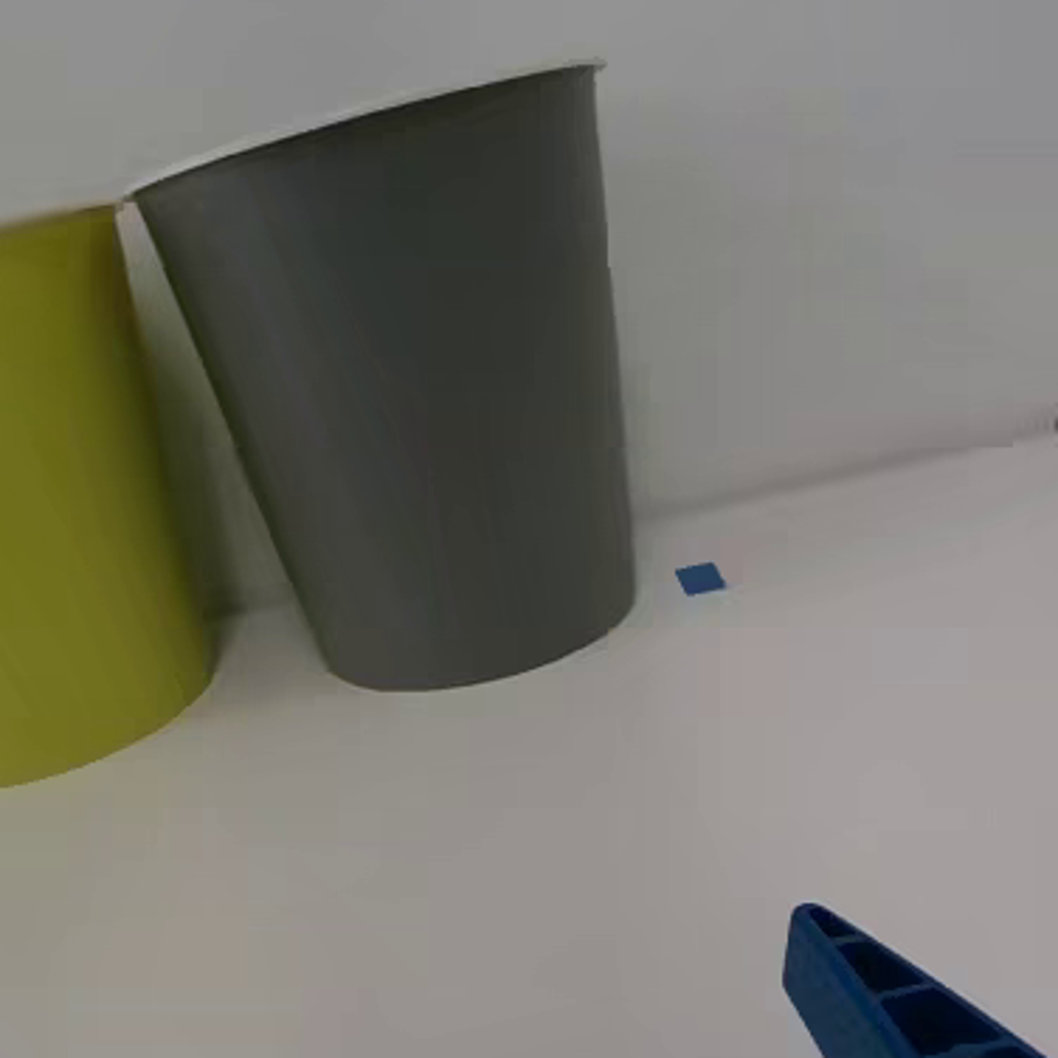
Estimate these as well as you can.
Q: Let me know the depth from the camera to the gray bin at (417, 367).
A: 42.3 centimetres
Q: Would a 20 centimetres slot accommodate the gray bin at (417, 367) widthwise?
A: yes
